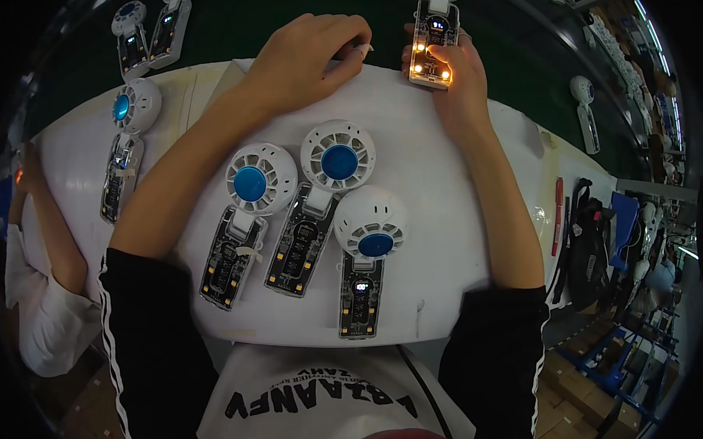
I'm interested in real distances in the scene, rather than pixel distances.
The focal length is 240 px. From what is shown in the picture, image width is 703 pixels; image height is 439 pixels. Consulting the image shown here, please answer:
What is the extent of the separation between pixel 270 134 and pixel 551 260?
48.3 cm

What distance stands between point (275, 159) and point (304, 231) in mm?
70

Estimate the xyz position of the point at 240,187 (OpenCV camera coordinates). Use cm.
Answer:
(-8.5, -2.5, 16.7)

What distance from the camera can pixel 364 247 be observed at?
0.18m

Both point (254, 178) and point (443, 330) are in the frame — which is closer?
point (254, 178)

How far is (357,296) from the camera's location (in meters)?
0.23

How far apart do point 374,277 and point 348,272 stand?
2.8 cm

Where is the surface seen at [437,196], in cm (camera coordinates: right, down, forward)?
(9.7, -2.6, 25.5)

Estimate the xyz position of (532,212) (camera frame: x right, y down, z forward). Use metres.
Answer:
(0.275, -0.013, 0.284)

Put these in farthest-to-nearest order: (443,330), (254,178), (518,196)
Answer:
(443,330), (518,196), (254,178)

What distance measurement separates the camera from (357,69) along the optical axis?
0.18 m

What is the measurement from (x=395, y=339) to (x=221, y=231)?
0.799 feet

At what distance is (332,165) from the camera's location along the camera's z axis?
0.580ft

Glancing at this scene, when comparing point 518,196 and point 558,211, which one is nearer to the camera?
point 518,196

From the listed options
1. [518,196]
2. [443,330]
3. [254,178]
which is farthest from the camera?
[443,330]

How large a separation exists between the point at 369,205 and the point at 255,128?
125 millimetres

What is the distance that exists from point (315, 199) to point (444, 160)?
150 millimetres

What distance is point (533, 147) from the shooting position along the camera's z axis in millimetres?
264

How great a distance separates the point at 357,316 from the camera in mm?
235

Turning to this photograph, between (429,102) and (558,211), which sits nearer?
(429,102)

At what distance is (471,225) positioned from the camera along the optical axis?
270mm

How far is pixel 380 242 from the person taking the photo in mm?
180

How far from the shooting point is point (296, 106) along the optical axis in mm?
182
